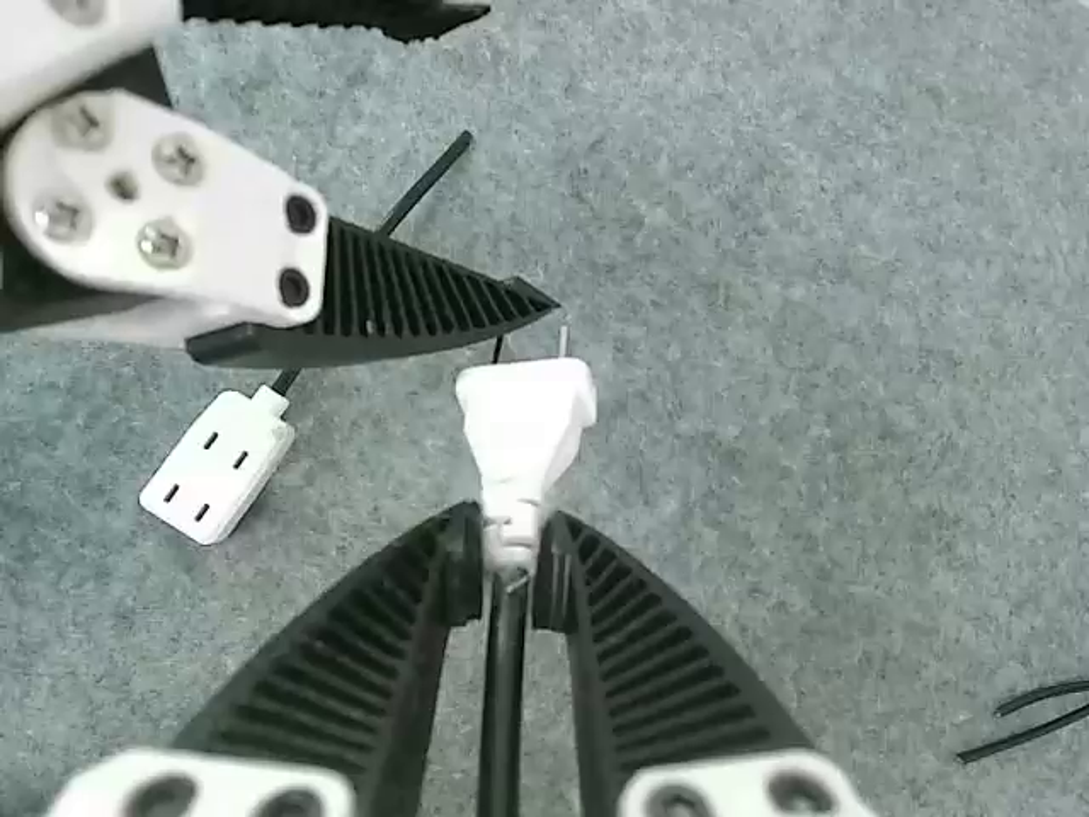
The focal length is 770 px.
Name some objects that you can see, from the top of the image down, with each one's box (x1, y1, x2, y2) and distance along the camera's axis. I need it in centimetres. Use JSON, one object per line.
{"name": "black cable", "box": [272, 131, 473, 397], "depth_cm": 29.6}
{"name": "black cable", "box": [476, 572, 533, 817], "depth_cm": 10.7}
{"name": "black cable", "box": [956, 679, 1089, 764], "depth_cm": 34.3}

